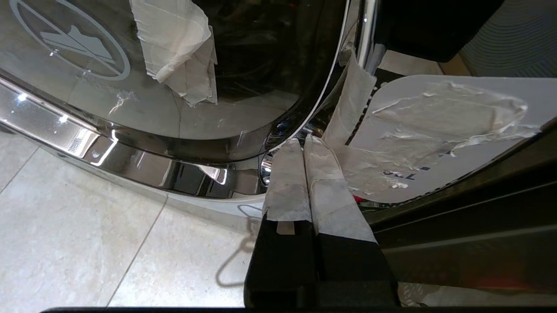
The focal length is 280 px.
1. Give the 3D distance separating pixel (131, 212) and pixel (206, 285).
24.5 cm
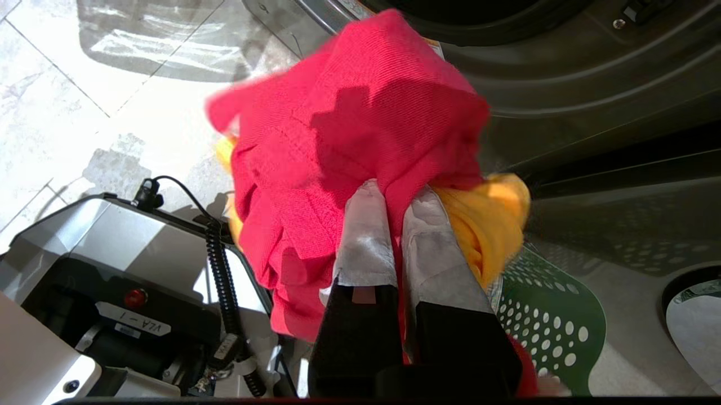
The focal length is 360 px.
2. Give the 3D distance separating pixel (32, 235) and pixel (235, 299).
31.1 cm
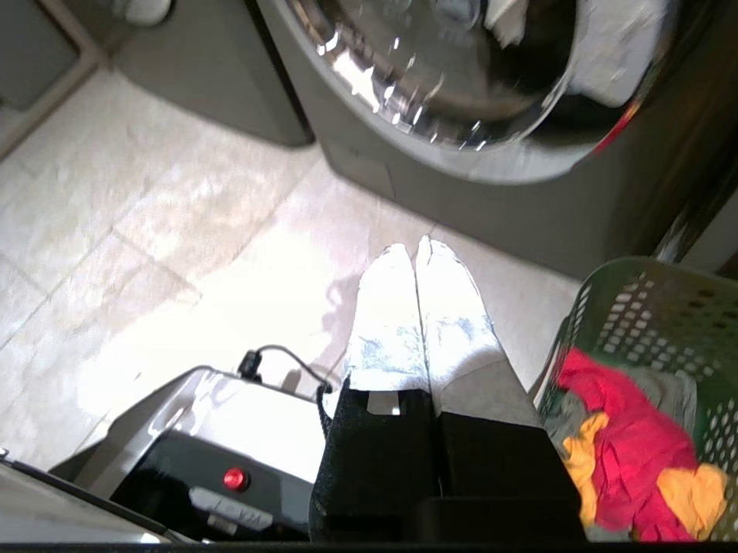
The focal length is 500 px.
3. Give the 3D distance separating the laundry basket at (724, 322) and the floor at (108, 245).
123.7 cm
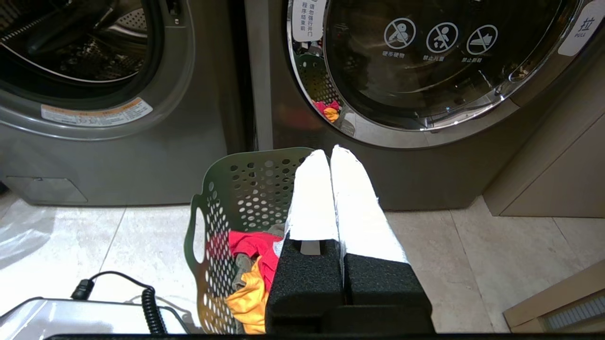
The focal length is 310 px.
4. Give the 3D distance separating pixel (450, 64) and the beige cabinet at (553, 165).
45.1 cm
